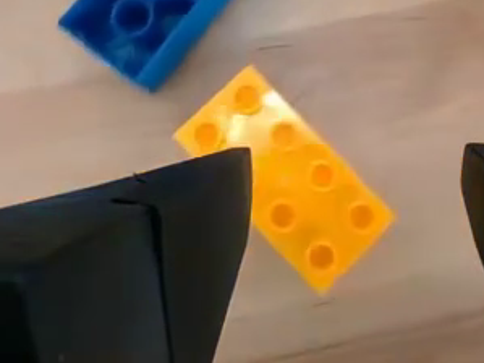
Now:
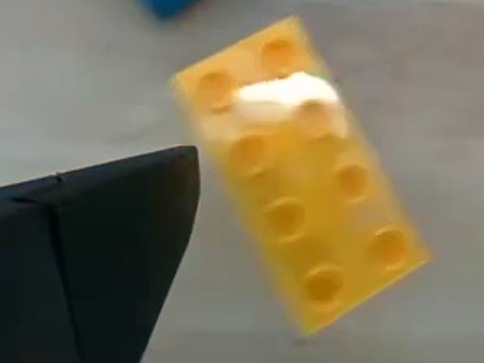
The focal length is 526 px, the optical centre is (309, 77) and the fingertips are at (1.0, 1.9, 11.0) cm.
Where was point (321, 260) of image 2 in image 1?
[314, 238]
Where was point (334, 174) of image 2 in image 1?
[308, 174]
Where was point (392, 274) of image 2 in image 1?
[370, 235]
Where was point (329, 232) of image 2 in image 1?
[314, 217]
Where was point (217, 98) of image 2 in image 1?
[212, 141]
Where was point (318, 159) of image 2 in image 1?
[293, 166]
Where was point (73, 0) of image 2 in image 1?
[83, 96]
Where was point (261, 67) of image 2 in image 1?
[237, 110]
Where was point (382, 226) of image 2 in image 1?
[352, 203]
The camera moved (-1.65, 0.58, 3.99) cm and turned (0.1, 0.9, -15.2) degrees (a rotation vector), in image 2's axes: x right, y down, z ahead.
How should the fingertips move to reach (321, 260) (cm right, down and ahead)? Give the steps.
Same point in image 1: (314, 238)
Lens distortion: small
With the camera's turn undone = (314, 238) rotated by (-0.1, -0.9, 15.2) degrees = (263, 234)
Shift in x = 263 - 321 = -58 px
Pixels from centre = 263 - 309 = -46 px
Depth = (focal length × move right - pixels from centre × move ahead) / shift = (526 × (-1.65) - (-46) × 3.99) / (-58) = (-867.9 - (-183.54)) / (-58) = -684.36 / (-58) = 11.8 cm
Right of the camera = (x - centre x) × depth / focal length = (321 - 309) × 11.8 / 526 = 0.3 cm
Down from the camera = (y - centre y) × depth / focal length = (260 - 77) × 11.8 / 526 = 4.1 cm
Offset = (right, down, depth) - fingertips = (0.3, 4.1, 11.8) - (1.0, 1.9, 11.0) = (-0.7, 2.2, 0.8) cm
Would the fingertips close on that exact spot? no
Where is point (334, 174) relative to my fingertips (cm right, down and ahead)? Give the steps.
Same point in image 1: (308, 174)
Lens distortion: small
With the camera's turn undone = (308, 174) rotated by (-0.1, -0.9, 15.2) degrees = (274, 170)
Shift in x = 274 - 334 = -60 px
Pixels from centre = 274 - 309 = -35 px
Depth = (focal length × move right - pixels from centre × move ahead) / shift = (526 × (-1.65) - (-35) × 3.99) / (-60) = (-867.9 - (-139.65)) / (-60) = -728.25 / (-60) = 12.1 cm
Right of the camera = (x - centre x) × depth / focal length = (334 - 309) × 12.1 / 526 = 0.6 cm
Down from the camera = (y - centre y) × depth / focal length = (174 - 77) × 12.1 / 526 = 2.2 cm
Offset = (right, down, depth) - fingertips = (0.6, 2.2, 12.1) - (1.0, 1.9, 11.0) = (-0.4, 0.3, 1.1) cm
Would the fingertips close on that exact spot? maybe
